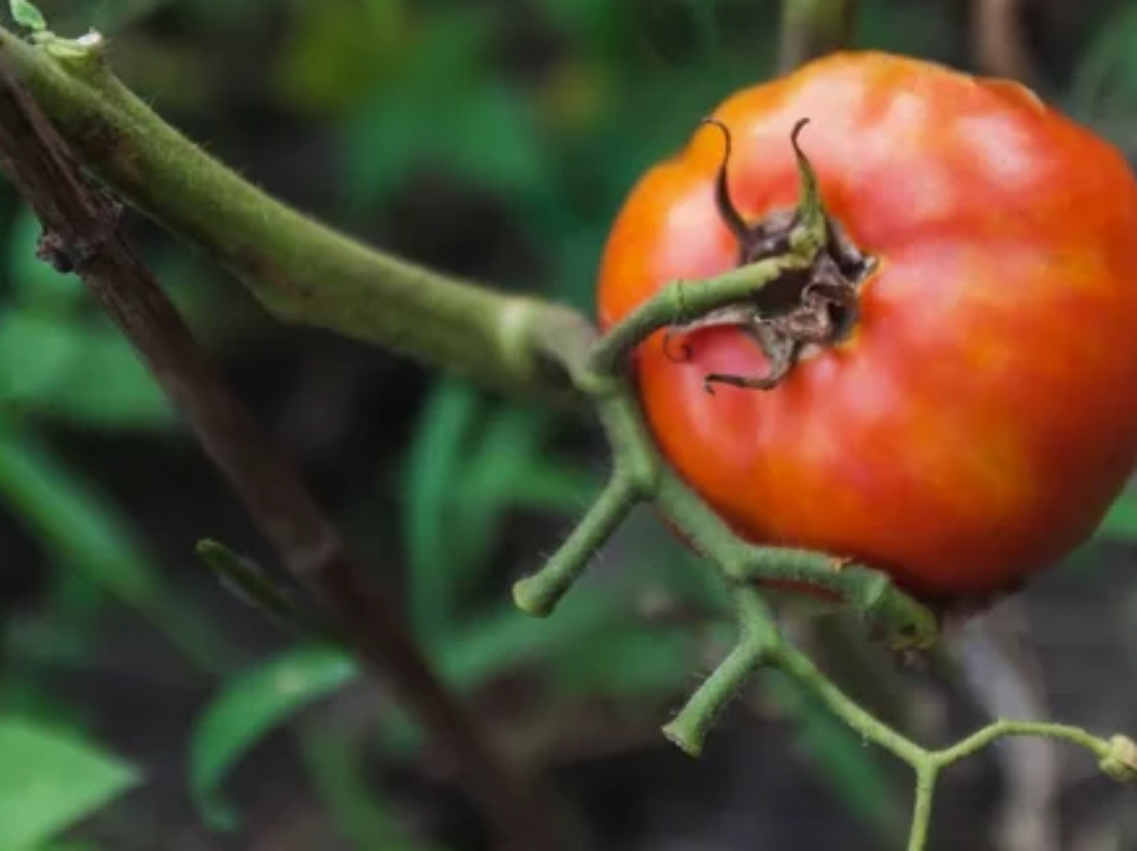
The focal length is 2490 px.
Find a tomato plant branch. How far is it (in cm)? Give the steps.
Position in the image: (276, 234)
Opposite edges: (3, 40), (554, 386)
Size in pixels = sqrt((554 - 3)**2 + (386 - 40)**2) = 651 px
Actual size ~ 8.2 cm
Depth = focal length * actual size / size in pixels = 2490 * 8.2 / 651 = 31.4 cm
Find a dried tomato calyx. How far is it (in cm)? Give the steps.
Position in the image: (797, 289)
Opposite edges: (779, 383), (797, 121)
Size in pixels = sqrt((797 - 779)**2 + (383 - 121)**2) = 263 px
Actual size ~ 3.1 cm
Depth = focal length * actual size / size in pixels = 2490 * 3.1 / 263 = 29.3 cm
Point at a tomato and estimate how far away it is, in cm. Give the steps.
Position in the image: (918, 325)
Opposite edges: (682, 153), (1122, 483)
Size in pixels = sqrt((1122 - 682)**2 + (483 - 153)**2) = 550 px
Actual size ~ 6.6 cm
Depth = focal length * actual size / size in pixels = 2490 * 6.6 / 550 = 29.9 cm
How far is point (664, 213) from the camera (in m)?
0.310
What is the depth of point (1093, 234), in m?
0.299
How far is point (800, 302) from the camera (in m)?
0.296
